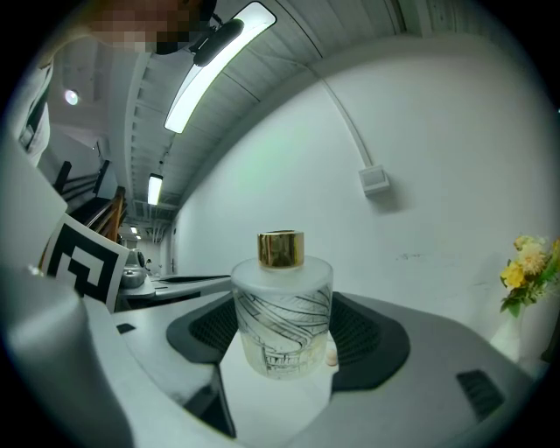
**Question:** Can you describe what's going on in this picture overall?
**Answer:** A wide-angle camera, apparently on a gripper, looks at a frosted glass container in front of its dark, ridged finger pads. Behind it is a long white wall under a ceiling with bright light fixtures. A black-and-white square marker stands out on the left, and there are flowers on the right.

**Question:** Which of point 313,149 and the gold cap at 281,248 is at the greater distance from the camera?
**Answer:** Point 313,149 is more distant.

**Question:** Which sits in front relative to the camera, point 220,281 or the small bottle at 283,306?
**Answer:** The small bottle at 283,306.

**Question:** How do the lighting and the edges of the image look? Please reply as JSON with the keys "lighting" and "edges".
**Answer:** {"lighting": "bright, from ceiling light fixtures", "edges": "dark rounded corners with wide-angle distortion"}

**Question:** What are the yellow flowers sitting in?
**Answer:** The yellow flowers are in a white vase.

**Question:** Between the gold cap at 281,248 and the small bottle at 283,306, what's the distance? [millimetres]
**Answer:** 32 millimeters

